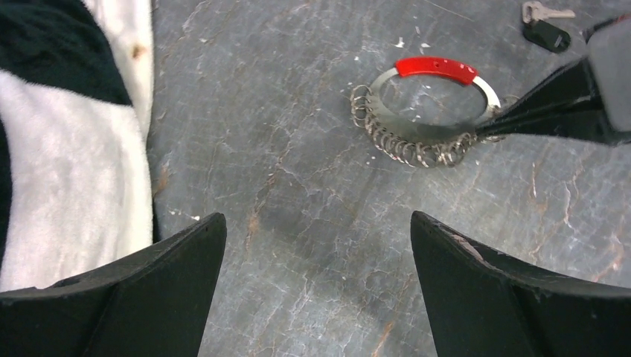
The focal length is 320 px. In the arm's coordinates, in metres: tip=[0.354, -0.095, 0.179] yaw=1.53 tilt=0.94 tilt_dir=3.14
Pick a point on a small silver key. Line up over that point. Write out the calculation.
Small silver key: pixel (542, 14)
Spot straight below the gripper: (325, 207)
Offset right in the image ≈ 0.217 m
Offset up in the image ≈ 0.192 m
Image right, in the arm's axes = (cos(yaw), sin(yaw)) = (cos(1.53), sin(1.53)) = (0.041, 0.999)
Image up, in the arm's axes = (-sin(yaw), cos(yaw)) = (-0.999, 0.041)
Move = offset right * image right + offset up * image up = 0.217 * (0.041, 0.999) + 0.192 * (-0.999, 0.041) = (-0.183, 0.225) m
Target = tip + move = (0.354, -0.095) + (-0.183, 0.225) = (0.171, 0.130) m
Distance to move = sqrt((-0.183)^2 + 0.225^2) = 0.290 m
Lined up already (within 0.02 m)? 0.290 >= 0.02, so no
